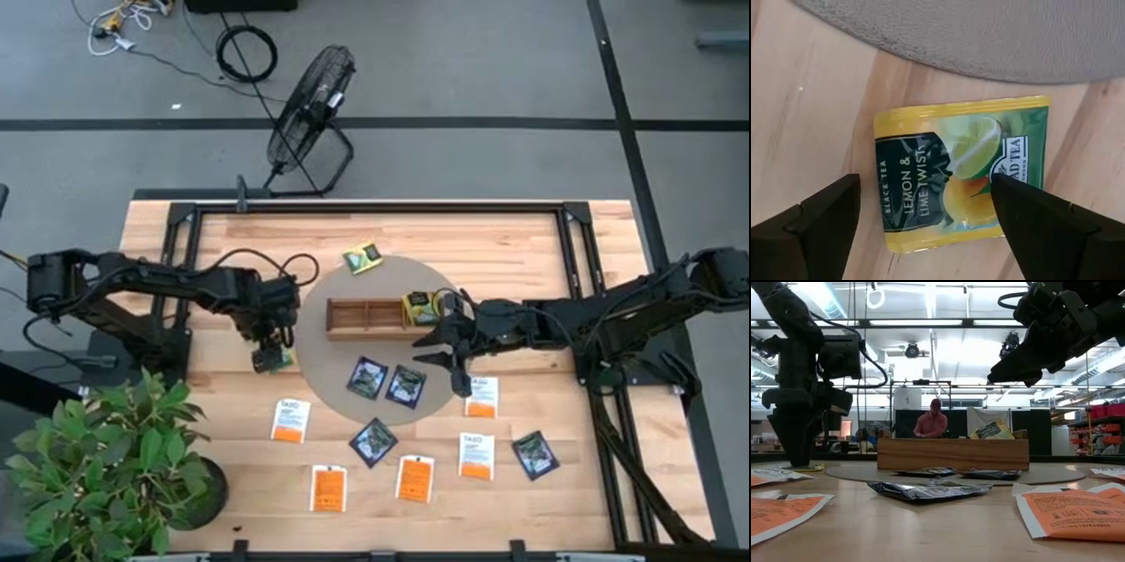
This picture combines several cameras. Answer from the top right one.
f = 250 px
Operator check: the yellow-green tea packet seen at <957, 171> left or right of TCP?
Right
